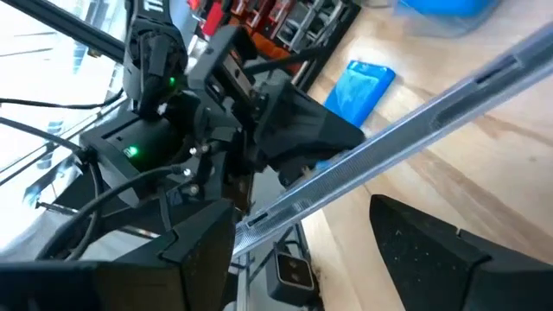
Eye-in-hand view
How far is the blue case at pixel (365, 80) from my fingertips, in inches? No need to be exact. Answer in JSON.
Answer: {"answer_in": 13}
